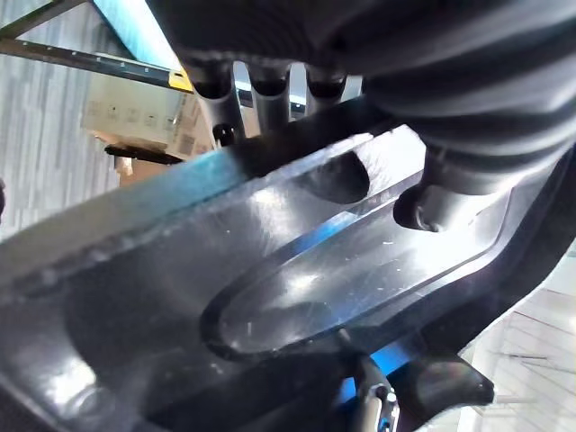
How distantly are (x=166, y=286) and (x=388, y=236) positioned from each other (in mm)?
116

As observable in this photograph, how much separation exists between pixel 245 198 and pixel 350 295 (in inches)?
4.38

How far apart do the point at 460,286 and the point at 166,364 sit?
0.617 feet

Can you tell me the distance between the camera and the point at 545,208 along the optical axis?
0.201 m

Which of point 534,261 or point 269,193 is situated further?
point 534,261

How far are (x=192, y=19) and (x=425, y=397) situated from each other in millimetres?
225

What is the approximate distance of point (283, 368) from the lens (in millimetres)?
177

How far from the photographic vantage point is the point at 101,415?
12.1 cm

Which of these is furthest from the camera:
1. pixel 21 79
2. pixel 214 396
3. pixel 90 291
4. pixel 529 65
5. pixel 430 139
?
pixel 21 79

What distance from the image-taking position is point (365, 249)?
15.8 centimetres

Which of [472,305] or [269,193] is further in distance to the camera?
[472,305]

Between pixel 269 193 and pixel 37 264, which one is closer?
pixel 37 264

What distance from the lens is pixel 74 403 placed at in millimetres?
110

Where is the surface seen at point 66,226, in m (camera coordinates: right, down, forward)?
(-0.059, -0.002, 0.072)

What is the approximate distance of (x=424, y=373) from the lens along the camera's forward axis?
19.2 cm

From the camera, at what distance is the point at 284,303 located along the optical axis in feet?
0.504

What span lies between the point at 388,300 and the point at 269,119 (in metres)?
0.139

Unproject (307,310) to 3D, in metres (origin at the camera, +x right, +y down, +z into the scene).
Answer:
(0.007, 0.045, 0.163)

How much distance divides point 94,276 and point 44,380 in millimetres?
44

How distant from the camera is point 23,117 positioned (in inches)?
38.92

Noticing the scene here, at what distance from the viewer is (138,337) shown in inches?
4.44

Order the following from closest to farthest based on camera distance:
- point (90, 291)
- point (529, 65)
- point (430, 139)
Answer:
point (529, 65), point (430, 139), point (90, 291)

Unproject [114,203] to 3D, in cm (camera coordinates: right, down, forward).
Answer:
(-4.8, -0.8, 7.5)
